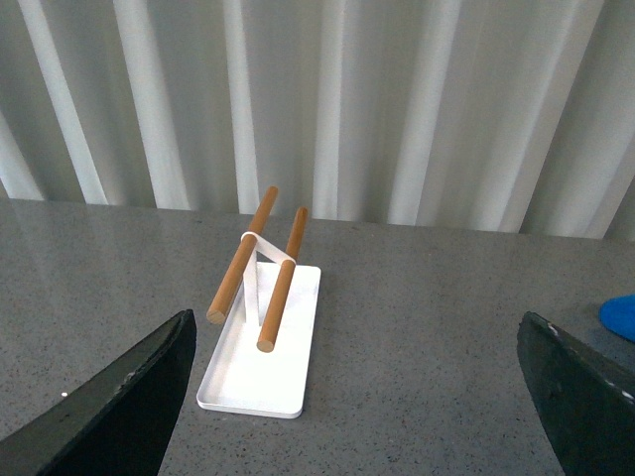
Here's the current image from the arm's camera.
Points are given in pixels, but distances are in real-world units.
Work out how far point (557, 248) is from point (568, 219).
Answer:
Roughly 60 mm in a straight line.
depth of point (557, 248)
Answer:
Maybe 691 mm.
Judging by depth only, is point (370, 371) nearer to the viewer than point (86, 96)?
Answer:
yes
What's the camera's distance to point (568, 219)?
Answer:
About 704 mm from the camera.
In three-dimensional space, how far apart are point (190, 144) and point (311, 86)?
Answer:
229 mm
